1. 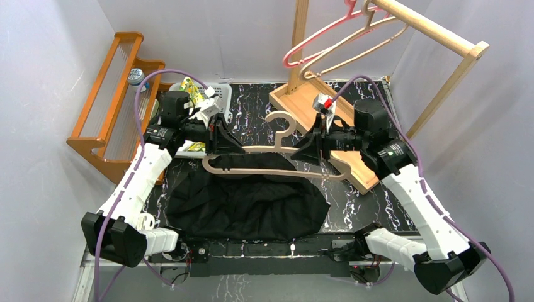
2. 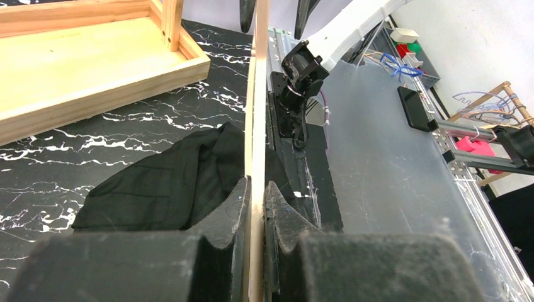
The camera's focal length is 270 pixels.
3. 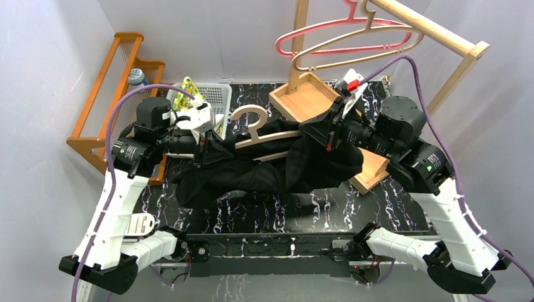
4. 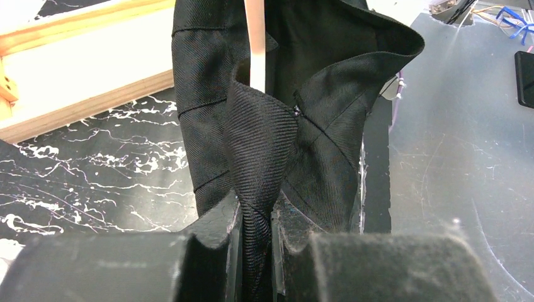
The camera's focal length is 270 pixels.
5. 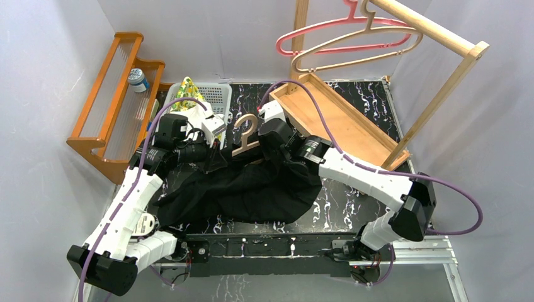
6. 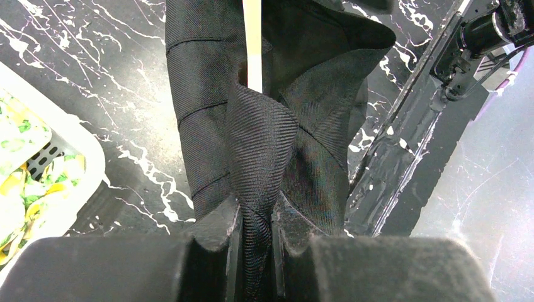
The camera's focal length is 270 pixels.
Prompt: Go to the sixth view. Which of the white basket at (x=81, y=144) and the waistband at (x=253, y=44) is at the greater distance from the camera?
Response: The white basket.

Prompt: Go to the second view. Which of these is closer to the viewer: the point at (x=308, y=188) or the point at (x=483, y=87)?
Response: The point at (x=308, y=188).

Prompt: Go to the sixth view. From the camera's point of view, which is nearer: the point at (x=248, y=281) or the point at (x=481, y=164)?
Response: The point at (x=248, y=281).

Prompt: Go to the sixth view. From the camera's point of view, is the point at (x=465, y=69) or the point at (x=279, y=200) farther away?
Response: The point at (x=465, y=69).

